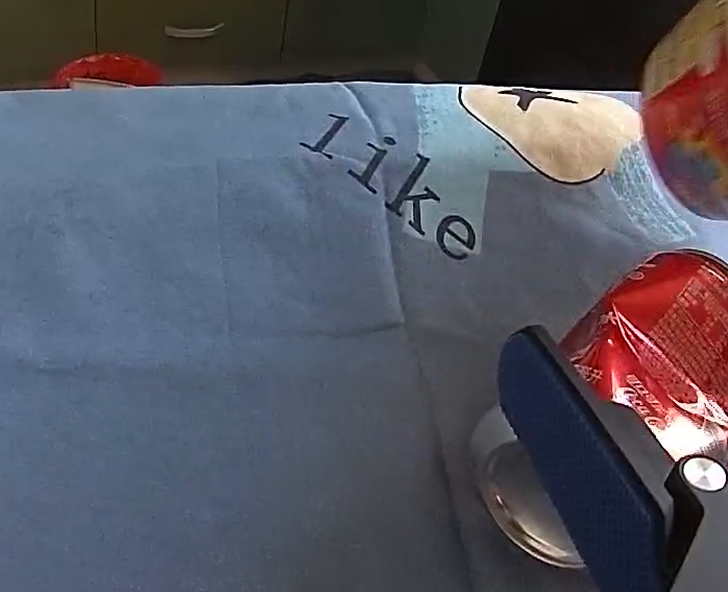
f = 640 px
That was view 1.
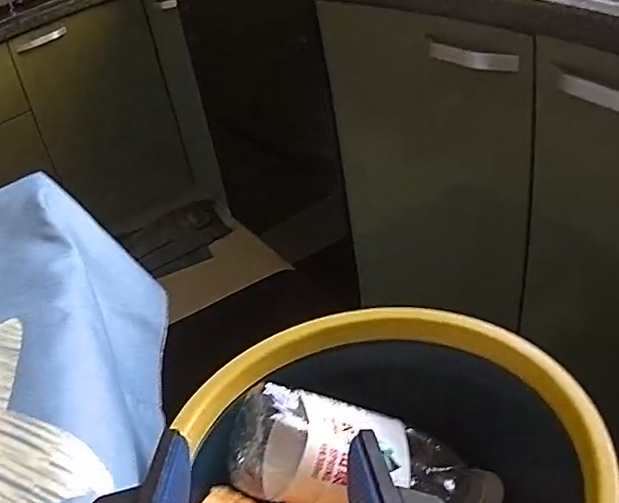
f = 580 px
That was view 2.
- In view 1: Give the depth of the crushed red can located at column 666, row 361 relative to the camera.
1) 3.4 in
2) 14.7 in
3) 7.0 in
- 3
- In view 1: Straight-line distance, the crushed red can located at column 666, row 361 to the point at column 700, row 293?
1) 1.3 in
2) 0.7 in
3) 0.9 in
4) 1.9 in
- 1
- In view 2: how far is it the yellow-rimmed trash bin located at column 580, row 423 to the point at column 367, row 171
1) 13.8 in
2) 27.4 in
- 2
